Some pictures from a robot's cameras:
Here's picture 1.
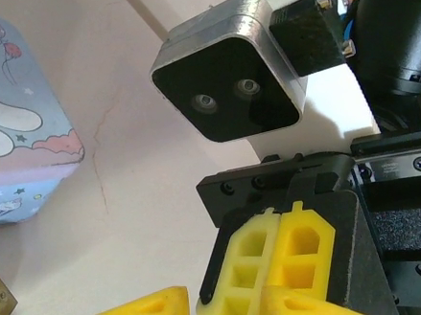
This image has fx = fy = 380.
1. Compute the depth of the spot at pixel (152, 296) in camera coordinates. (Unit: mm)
84mm
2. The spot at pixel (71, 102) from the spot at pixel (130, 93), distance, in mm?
93mm
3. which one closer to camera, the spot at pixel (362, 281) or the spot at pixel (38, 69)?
the spot at pixel (362, 281)
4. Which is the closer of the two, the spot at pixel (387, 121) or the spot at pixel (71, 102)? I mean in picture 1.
the spot at pixel (387, 121)
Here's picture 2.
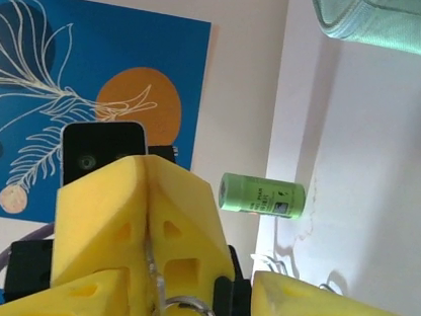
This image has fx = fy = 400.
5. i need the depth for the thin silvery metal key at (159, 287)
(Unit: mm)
101mm
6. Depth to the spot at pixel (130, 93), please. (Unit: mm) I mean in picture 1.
463mm
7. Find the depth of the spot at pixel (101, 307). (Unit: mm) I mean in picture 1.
268mm
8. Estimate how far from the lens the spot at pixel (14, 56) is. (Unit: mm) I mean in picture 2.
689mm
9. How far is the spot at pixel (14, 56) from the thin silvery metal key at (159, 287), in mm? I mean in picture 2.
713mm
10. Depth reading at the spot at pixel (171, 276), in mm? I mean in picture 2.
108mm
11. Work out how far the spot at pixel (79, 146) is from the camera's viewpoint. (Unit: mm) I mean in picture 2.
191mm
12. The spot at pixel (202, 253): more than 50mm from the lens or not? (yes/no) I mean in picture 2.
yes
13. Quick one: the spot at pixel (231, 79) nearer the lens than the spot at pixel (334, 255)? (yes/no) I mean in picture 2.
no
